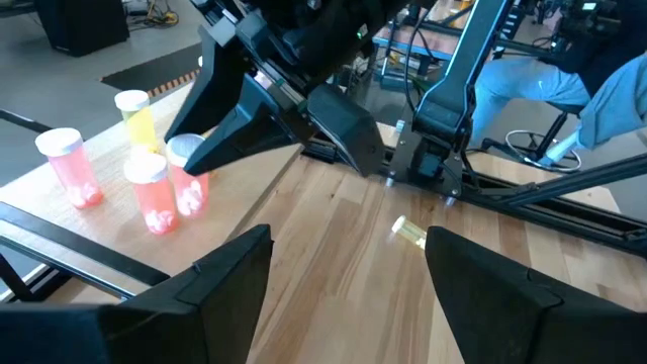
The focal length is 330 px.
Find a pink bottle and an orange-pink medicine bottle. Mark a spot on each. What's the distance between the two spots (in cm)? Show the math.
Pink bottle: pixel (189, 186), depth ≈ 25.4 cm
Orange-pink medicine bottle: pixel (59, 142), depth ≈ 23.6 cm
Difference in the image plane ≈ 9.5 cm
Depth difference = 25.4 − 23.6 = 1.8 cm
Total distance = √(difference in the image plane² + depth difference²) = √(9.5² + 1.8²) = 9.7 cm
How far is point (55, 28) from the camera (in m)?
2.568
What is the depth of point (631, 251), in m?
0.506
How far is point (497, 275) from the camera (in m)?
0.072
